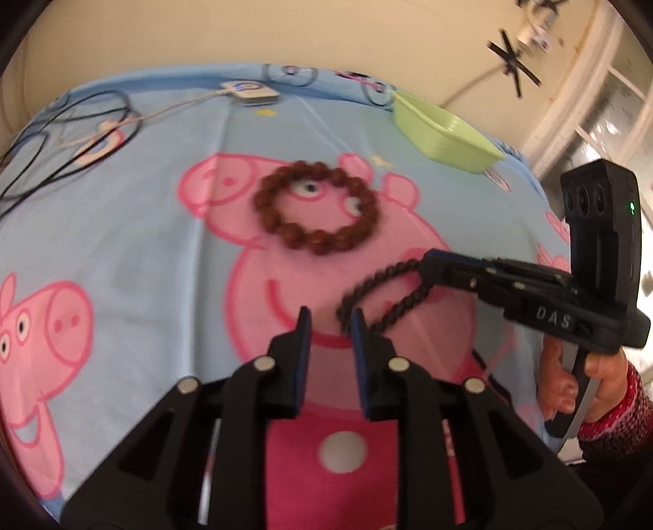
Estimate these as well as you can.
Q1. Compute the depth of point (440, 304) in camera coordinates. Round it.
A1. around 17 centimetres

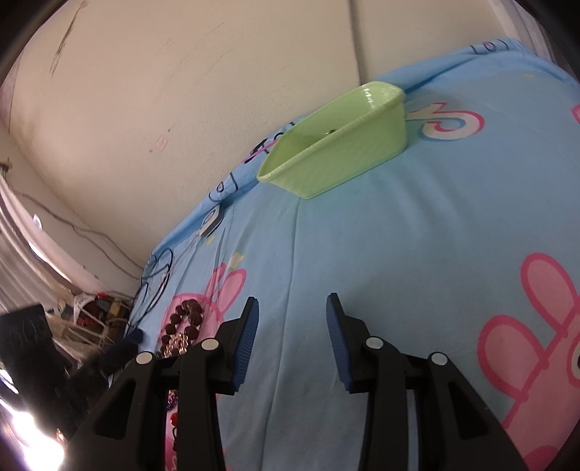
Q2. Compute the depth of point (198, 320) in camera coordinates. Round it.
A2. around 23 centimetres

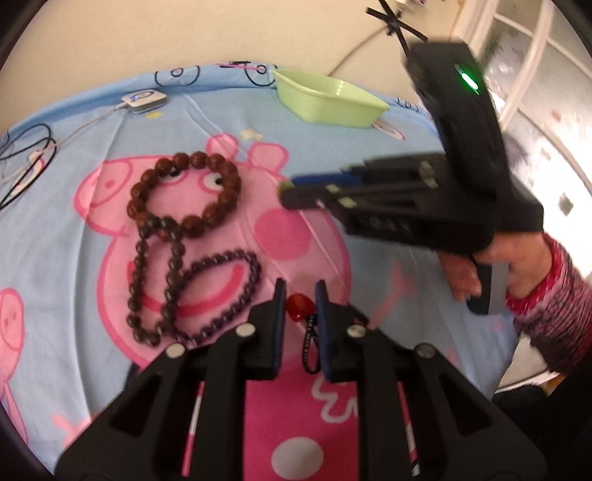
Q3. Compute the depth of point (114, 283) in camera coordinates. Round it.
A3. around 11 centimetres

